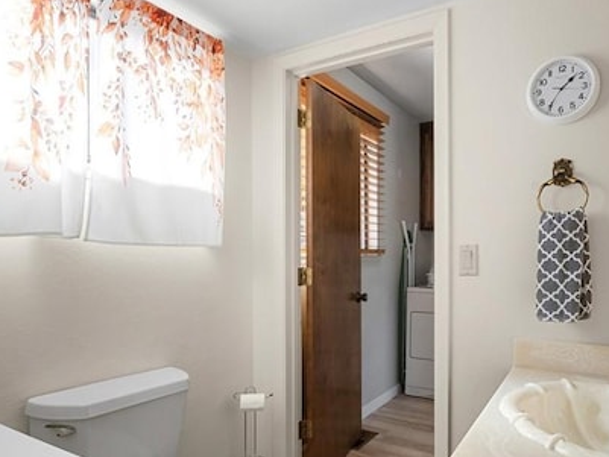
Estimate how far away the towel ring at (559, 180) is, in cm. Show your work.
Edge pixels: (536, 194), (589, 194)
True size ≈ 18.1 cm
Apparent size = 589 - 536 = 53 px
Focal length ≈ 430 px
Distance from the camera = focal length * true size / apparent size = 430 * 18.1 / 53 = 146.8 cm
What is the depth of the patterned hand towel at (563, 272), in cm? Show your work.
Edge pixels: (563, 210), (563, 323)
True size ≈ 36.0 cm
Apparent size = 323 - 210 = 113 px
Distance from the camera = focal length * true size / apparent size = 430 * 36.0 / 113 = 137.0 cm
